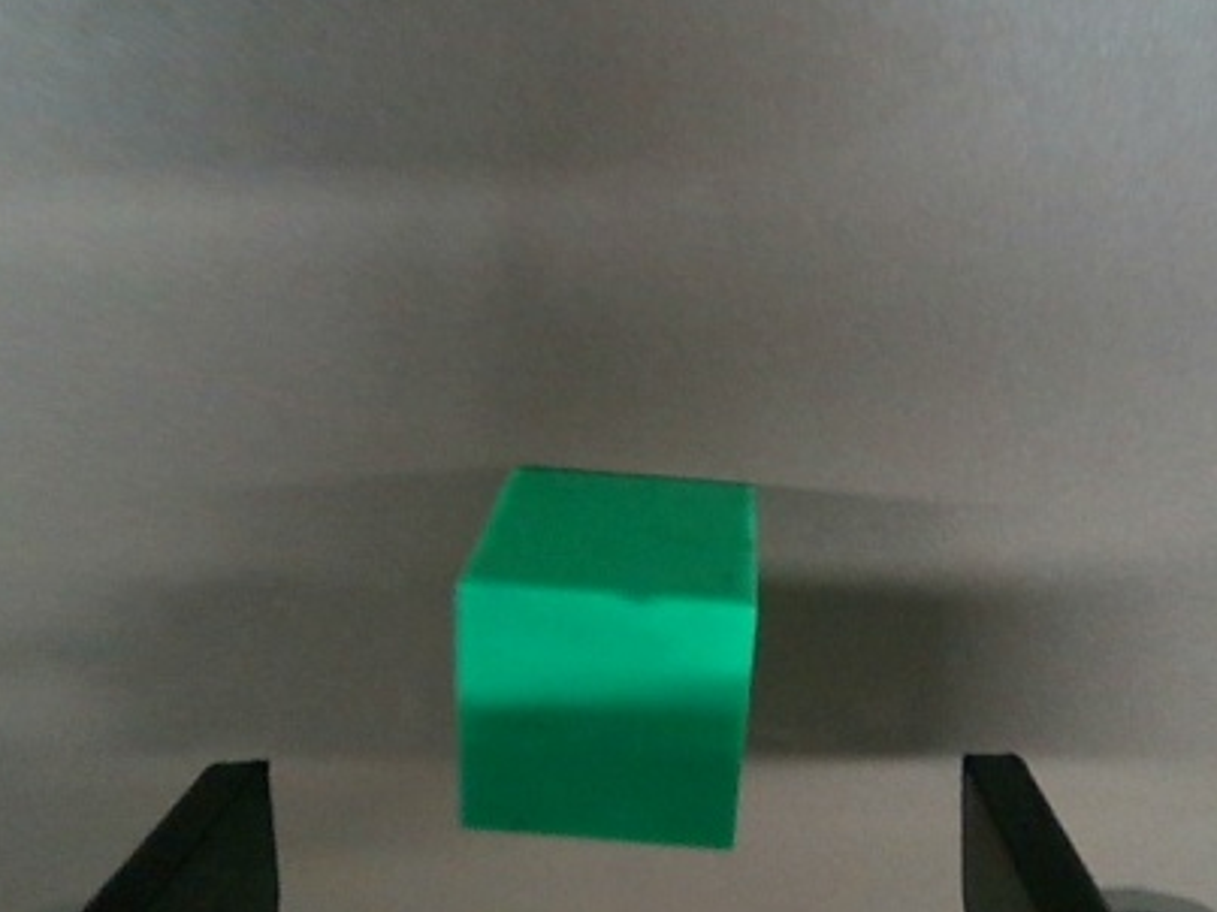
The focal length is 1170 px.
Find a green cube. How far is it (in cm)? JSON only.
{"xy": [605, 653], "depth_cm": 14.1}
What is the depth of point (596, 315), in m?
0.158
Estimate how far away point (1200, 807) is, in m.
0.177
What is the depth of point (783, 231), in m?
0.153
